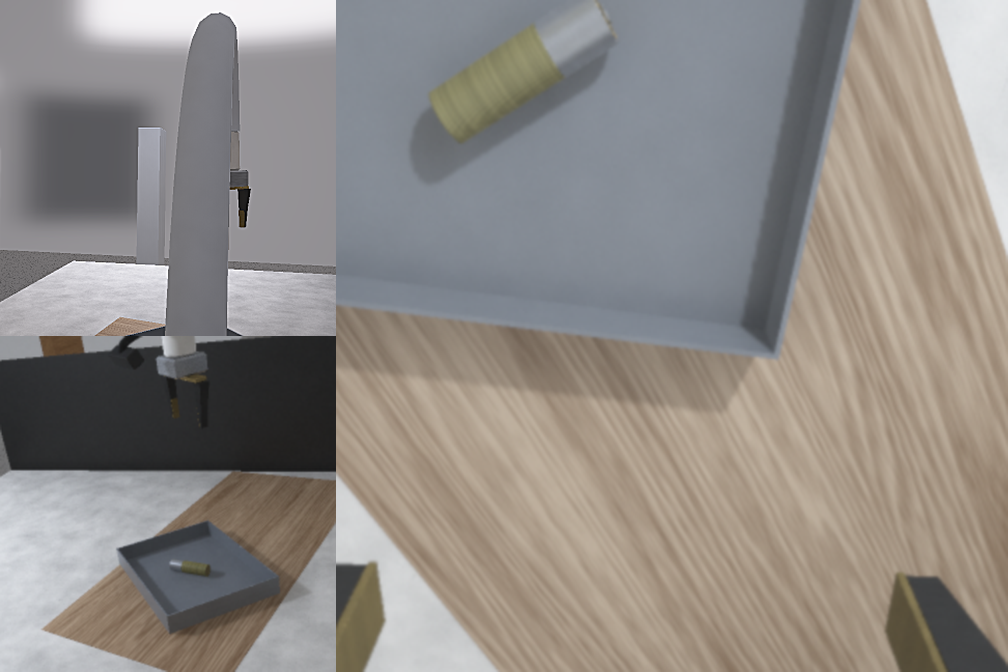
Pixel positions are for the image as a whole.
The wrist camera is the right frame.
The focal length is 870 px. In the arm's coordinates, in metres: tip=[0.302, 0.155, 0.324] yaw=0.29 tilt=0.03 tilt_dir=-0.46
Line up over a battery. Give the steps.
Battery: pixel (524, 66)
Where the gripper would land: (632, 216)
Error right in the image: about -0.040 m
Error up in the image: about 0.058 m
Image right, in the arm's axes = (cos(yaw), sin(yaw)) = (cos(0.29), sin(0.29)) = (0.958, 0.286)
Image up, in the arm's axes = (-sin(yaw), cos(yaw)) = (-0.286, 0.958)
Move = error right * image right + error up * image up = -0.040 * (0.958, 0.286) + 0.058 * (-0.286, 0.958) = (-0.055, 0.044) m
Target = tip + move = (0.302, 0.155) + (-0.055, 0.044) = (0.247, 0.199) m
Distance to move = sqrt((-0.055)^2 + 0.044^2) = 0.070 m
Lined up already (within 0.02 m)? 0.070 >= 0.02, so no
